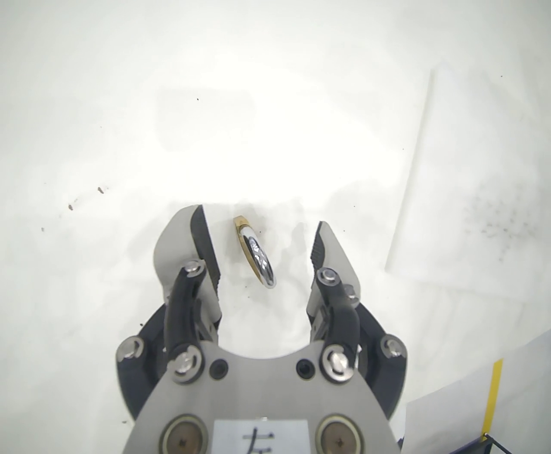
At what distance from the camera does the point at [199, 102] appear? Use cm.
About 14.5 centimetres
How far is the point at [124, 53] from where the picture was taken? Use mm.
About 133 millimetres
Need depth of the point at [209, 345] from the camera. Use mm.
About 66 millimetres
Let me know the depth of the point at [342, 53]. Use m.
About 0.161 metres
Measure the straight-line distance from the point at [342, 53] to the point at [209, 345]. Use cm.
About 21.9 centimetres
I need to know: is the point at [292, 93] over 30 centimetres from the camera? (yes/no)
No
